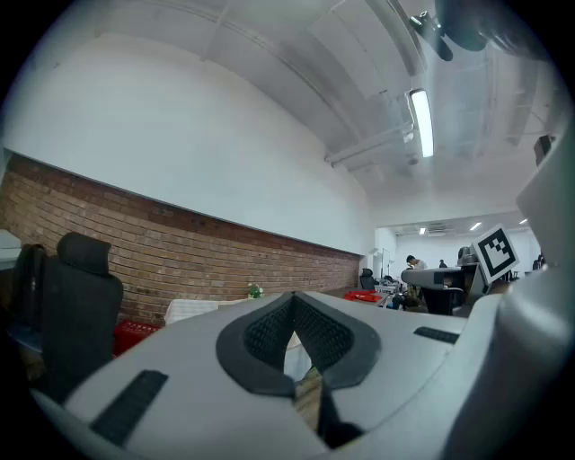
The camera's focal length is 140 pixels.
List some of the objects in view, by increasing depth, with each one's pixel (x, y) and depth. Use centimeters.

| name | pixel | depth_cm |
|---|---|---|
| white cloth | [178, 309] | 66.6 |
| green potted plant | [255, 291] | 111.9 |
| red plastic crate | [369, 296] | 170.8 |
| black office chair | [367, 282] | 261.0 |

